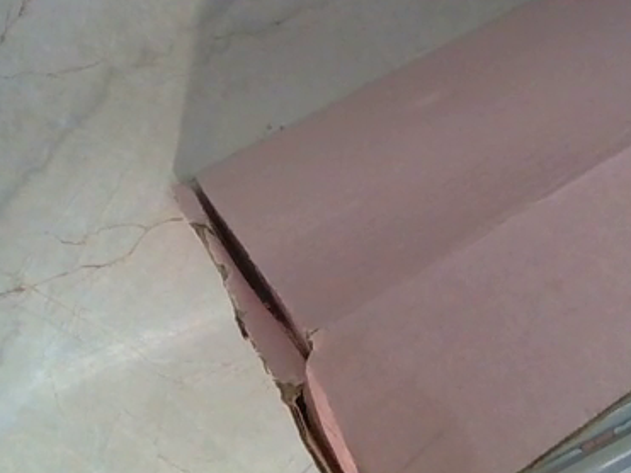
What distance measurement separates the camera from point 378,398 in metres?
0.089

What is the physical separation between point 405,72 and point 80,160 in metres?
0.101

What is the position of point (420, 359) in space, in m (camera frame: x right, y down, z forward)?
(0.015, 0.017, 0.091)

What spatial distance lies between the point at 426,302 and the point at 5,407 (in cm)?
16.7

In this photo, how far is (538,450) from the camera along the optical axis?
80 mm

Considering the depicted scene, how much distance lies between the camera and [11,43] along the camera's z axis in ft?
0.607

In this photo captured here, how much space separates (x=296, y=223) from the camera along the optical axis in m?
0.139

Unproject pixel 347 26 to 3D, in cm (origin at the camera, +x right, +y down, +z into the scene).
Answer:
(1.0, -6.5, 21.0)

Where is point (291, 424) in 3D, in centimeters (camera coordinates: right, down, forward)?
(-0.9, 7.0, 24.8)

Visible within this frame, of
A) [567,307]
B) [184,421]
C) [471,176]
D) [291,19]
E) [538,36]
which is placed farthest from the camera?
[184,421]

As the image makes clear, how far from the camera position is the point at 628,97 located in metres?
0.123

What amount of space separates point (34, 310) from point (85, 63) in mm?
75

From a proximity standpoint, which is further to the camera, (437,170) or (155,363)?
(155,363)

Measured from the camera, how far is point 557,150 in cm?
11.7

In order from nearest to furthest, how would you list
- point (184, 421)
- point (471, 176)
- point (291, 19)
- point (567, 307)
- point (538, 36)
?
point (567, 307)
point (471, 176)
point (538, 36)
point (291, 19)
point (184, 421)

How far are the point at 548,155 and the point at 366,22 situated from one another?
111 mm

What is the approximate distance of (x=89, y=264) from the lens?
208 millimetres

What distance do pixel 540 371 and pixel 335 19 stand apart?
0.151 meters

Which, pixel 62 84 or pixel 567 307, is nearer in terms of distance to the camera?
pixel 567 307

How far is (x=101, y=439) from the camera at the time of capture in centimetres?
22.7

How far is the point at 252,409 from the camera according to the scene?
0.790 feet

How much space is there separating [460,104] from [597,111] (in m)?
0.040

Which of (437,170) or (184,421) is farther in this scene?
(184,421)
